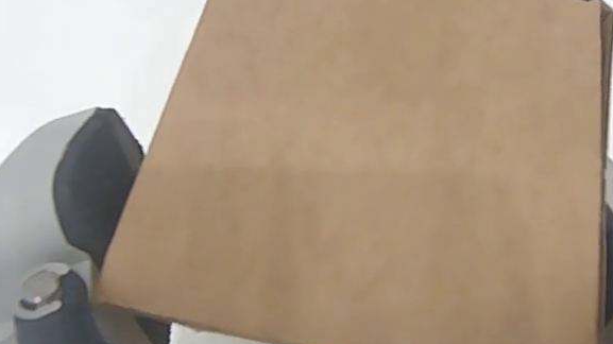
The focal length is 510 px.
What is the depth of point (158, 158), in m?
0.09
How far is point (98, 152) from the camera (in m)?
0.10
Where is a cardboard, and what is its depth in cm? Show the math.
Location: (375, 162)
Opposite edges: (185, 60), (603, 143)
Span in pixels = sqrt((603 - 185)^2 + (143 - 60)^2) = 426 px
Actual span: about 8.2 cm
Depth = focal length * actual span / span in pixels = 510 * 8.2 / 426 = 9.8 cm
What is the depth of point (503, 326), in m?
0.08
